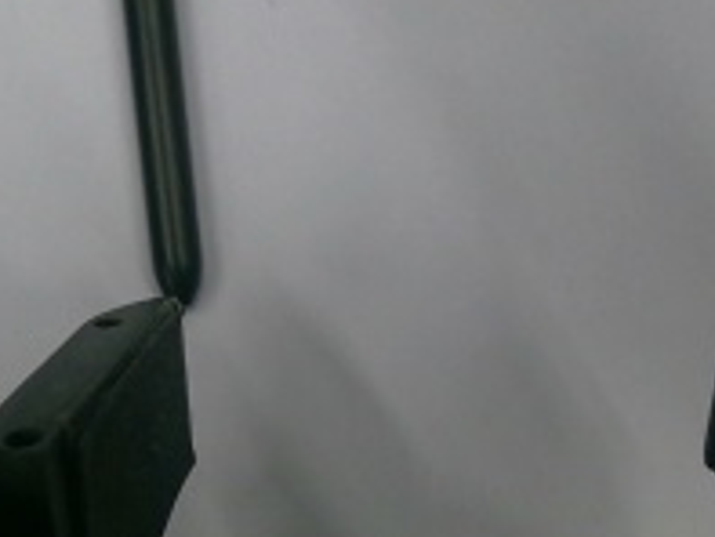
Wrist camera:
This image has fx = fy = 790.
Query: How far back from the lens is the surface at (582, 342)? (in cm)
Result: about 13.0 centimeters
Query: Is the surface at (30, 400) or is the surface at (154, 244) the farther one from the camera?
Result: the surface at (154, 244)
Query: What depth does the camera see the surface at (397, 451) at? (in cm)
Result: about 12.9 centimeters
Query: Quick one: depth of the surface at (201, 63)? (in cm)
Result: about 12.2 centimeters
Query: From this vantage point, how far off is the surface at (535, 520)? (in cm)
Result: about 13.2 centimeters
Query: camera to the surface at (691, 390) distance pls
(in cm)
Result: about 13.2 centimeters
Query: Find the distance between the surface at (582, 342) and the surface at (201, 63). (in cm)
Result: about 7.5 centimeters
